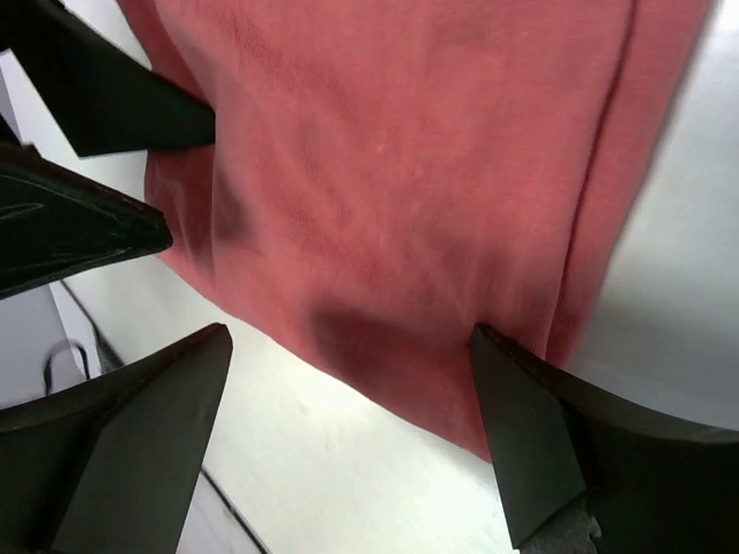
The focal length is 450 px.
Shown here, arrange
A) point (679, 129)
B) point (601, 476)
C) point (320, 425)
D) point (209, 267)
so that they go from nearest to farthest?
point (601, 476) → point (679, 129) → point (209, 267) → point (320, 425)

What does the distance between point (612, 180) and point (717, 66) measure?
0.028 m

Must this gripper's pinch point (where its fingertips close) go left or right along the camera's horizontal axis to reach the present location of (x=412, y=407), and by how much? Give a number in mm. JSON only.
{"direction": "right", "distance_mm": 23}

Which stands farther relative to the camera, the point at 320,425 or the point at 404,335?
the point at 320,425

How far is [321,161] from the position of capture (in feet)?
0.528

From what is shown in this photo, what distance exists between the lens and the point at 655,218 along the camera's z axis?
10.4 cm

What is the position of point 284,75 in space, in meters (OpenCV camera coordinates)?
(-0.030, -0.072, 0.156)

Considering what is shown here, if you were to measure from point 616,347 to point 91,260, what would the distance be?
0.164 m

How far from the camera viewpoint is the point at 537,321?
126mm

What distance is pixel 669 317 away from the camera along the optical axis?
109 millimetres

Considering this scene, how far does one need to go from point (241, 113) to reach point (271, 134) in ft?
0.062

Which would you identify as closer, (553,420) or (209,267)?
(553,420)

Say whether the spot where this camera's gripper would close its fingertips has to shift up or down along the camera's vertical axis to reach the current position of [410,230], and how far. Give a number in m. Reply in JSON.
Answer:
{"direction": "up", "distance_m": 0.034}

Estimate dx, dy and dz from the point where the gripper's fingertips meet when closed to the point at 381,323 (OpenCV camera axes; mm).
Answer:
(11, -2, 19)

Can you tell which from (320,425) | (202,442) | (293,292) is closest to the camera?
(202,442)

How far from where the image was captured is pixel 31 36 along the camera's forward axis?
191 millimetres

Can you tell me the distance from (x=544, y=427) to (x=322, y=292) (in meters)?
0.107

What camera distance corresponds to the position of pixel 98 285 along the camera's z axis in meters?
0.507

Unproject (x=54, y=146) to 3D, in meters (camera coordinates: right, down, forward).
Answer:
(-0.313, -0.137, 0.444)

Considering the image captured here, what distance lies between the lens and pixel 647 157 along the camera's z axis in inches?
3.93

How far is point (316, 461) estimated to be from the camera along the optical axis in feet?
0.876

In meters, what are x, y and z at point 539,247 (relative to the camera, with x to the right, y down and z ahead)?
(0.045, -0.010, 0.119)

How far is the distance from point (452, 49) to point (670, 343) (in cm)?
9.3

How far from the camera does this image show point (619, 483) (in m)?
0.063

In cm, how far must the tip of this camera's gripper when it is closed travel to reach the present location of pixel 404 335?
2.4

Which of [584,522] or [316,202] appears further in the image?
[316,202]

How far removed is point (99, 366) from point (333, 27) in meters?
0.656
